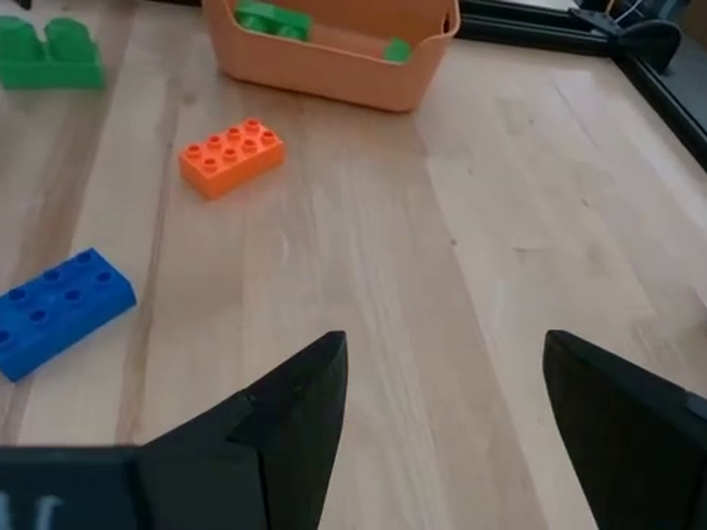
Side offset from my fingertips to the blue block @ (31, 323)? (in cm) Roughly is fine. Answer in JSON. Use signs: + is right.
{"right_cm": -18}

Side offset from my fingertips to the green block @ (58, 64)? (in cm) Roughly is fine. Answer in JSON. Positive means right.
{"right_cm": -25}

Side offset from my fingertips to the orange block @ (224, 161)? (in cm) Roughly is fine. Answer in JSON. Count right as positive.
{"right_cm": -12}

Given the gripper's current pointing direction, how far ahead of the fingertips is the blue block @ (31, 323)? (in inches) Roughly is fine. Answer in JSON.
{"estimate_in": 4}

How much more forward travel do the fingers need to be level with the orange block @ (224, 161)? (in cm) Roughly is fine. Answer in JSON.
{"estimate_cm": 22}

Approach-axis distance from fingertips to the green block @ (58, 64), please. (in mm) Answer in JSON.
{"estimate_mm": 269}

